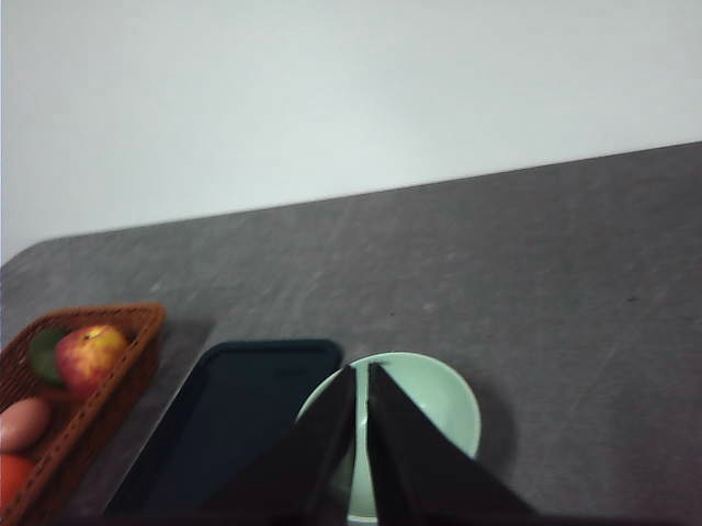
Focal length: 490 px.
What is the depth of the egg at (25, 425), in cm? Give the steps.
True size ≈ 4.7 cm
Edges: (25, 399), (25, 447)
Size in the image = 447 − 399 = 48 px
Depth = focal length × true size ÷ size in the image = 490 × 4.7 ÷ 48 = 48.0 cm
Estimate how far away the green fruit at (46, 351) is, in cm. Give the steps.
True size ≈ 5.8 cm
Edges: (44, 381), (48, 329)
Size in the image = √((48 − 44)² + (381 − 329)²) = 52 px
Depth = focal length × true size ÷ size in the image = 490 × 5.8 ÷ 52 = 54.7 cm
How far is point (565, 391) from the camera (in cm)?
39.6
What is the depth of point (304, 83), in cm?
69.3
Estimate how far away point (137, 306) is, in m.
0.559
